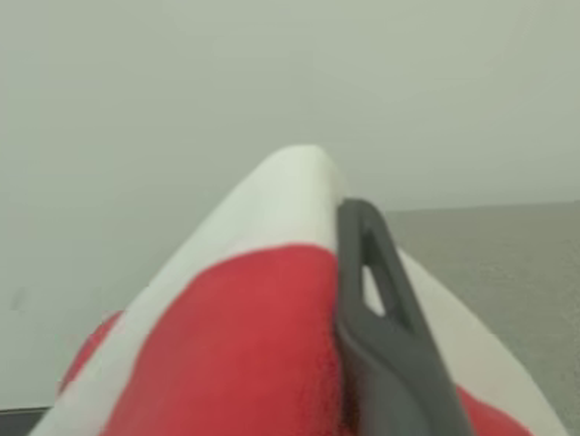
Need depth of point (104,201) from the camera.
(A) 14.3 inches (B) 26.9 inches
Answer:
B
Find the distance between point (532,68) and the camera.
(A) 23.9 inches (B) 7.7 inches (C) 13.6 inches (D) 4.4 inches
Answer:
A
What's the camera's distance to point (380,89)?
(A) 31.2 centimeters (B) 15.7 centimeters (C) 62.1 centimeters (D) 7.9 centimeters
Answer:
C
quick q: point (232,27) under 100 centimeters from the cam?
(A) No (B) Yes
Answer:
B
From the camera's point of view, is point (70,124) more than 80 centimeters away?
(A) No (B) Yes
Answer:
A
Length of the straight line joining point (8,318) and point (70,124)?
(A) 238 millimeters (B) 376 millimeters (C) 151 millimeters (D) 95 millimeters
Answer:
A
